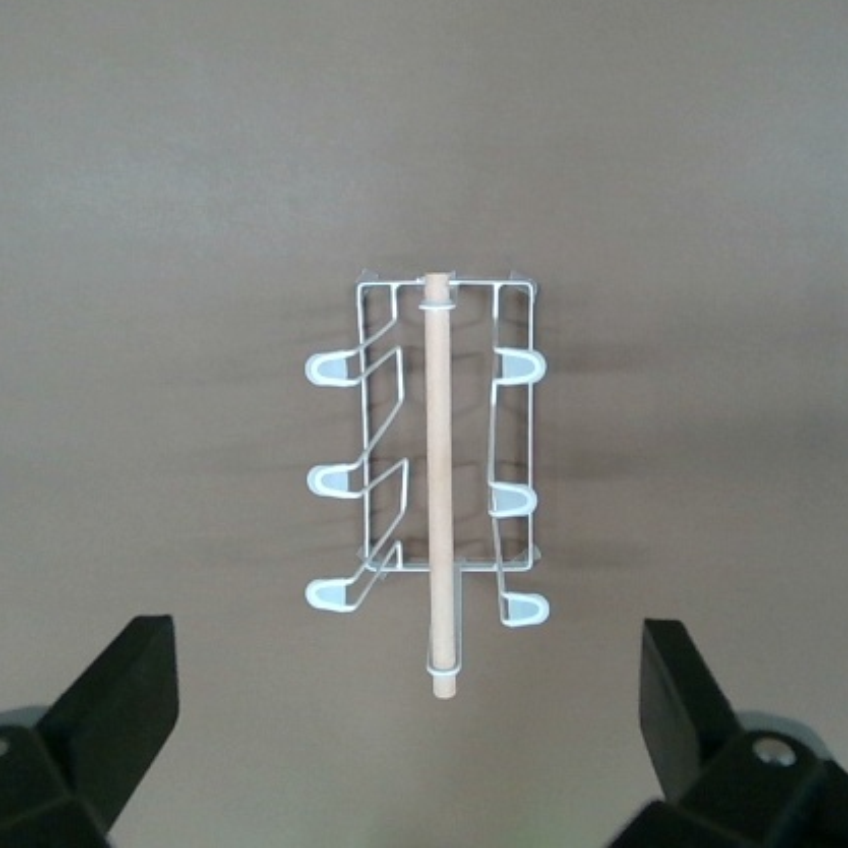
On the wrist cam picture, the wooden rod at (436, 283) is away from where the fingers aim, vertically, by three inches up.
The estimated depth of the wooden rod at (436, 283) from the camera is seventeen inches.
